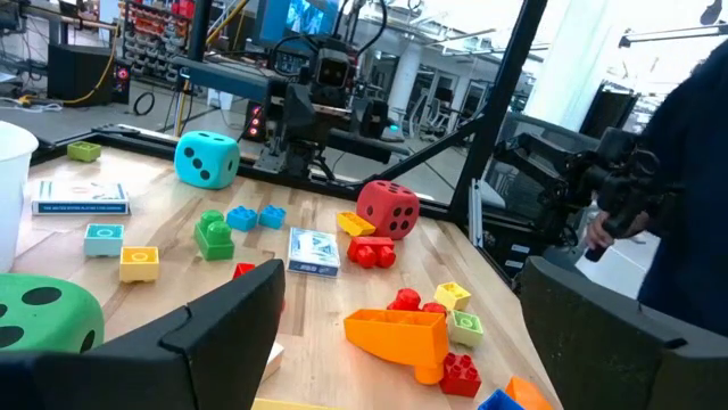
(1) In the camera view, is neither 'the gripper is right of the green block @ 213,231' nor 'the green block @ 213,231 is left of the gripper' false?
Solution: Yes.
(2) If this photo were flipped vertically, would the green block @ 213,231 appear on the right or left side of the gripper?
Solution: Left.
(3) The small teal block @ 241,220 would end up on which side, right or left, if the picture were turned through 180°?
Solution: Right.
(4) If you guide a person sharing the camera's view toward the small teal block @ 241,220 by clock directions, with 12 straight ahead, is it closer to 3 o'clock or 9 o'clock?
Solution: 9 o'clock.
